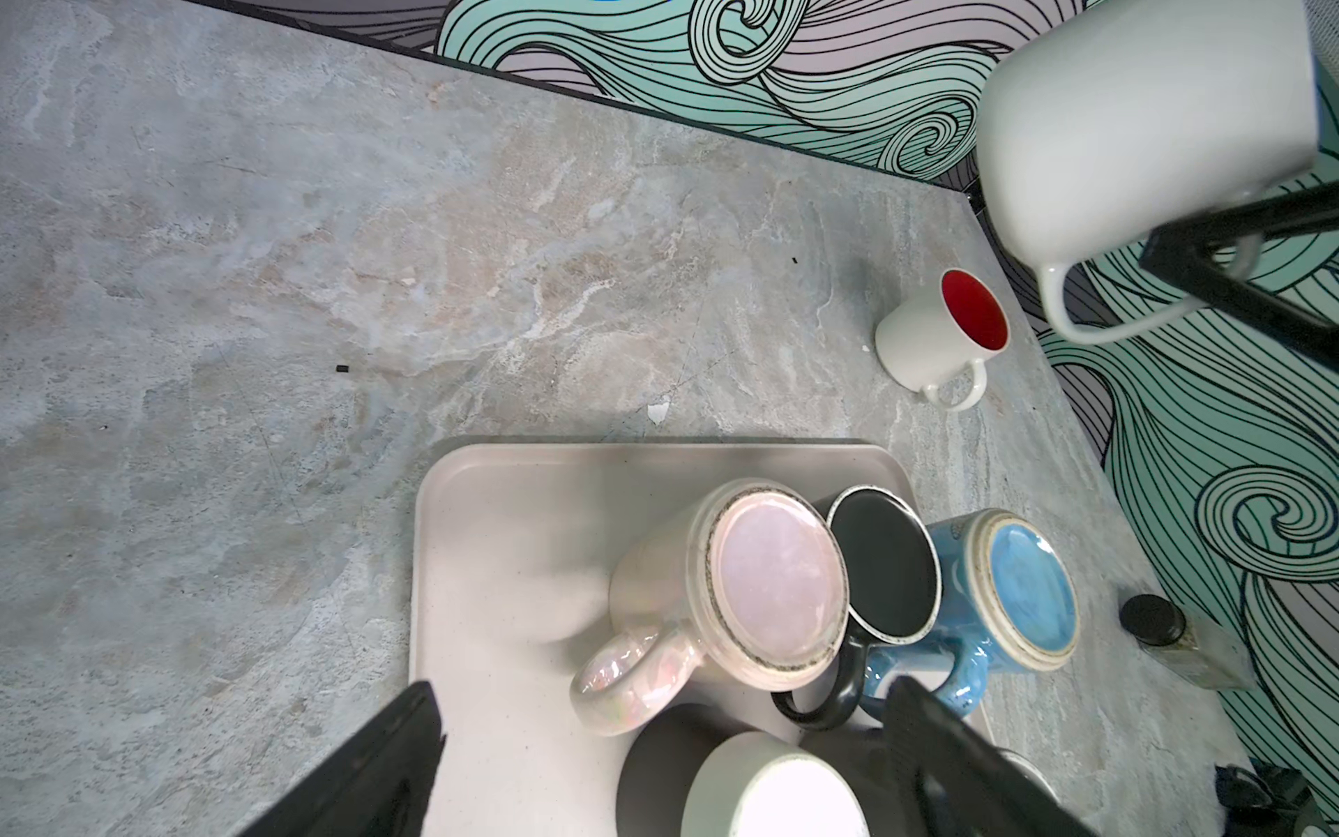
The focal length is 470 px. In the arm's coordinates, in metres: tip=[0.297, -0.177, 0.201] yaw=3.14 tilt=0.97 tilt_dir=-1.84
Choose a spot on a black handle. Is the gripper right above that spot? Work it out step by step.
Black handle: at (839, 704)
Spot straight below the gripper: (535, 680)
Offset right in the image ~ 0.145 m
Offset up in the image ~ -0.011 m
Image right, in the arm's axes = (cos(yaw), sin(yaw)) = (cos(3.14), sin(3.14)) = (-1.000, 0.002)
Image up, in the arm's axes = (-sin(yaw), cos(yaw)) = (-0.002, -1.000)
Move = offset right * image right + offset up * image up = 0.145 * (-1.000, 0.002) + (-0.011) * (-0.002, -1.000) = (-0.145, 0.011) m
Goal = tip + move = (0.297, -0.177) + (-0.145, 0.011) = (0.152, -0.166) m
Distance to move = sqrt((-0.145)**2 + 0.011**2) = 0.145 m
Lined up (within 0.02 m)? 0.145 >= 0.02, so no
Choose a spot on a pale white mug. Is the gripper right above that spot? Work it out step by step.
Pale white mug: at (1146, 117)
Spot straight below the gripper: (535, 680)
Offset right in the image ~ 0.157 m
Offset up in the image ~ 0.167 m
Image right, in the arm's axes = (cos(yaw), sin(yaw)) = (cos(3.14), sin(3.14)) = (-1.000, 0.002)
Image up, in the arm's axes = (-sin(yaw), cos(yaw)) = (-0.002, -1.000)
Move = offset right * image right + offset up * image up = 0.157 * (-1.000, 0.002) + 0.167 * (-0.002, -1.000) = (-0.157, -0.167) m
Goal = tip + move = (0.297, -0.177) + (-0.157, -0.167) = (0.140, -0.344) m
Distance to move = sqrt((-0.157)**2 + (-0.167)**2) = 0.229 m
Lined up (within 0.02 m)? 0.229 >= 0.02, so no
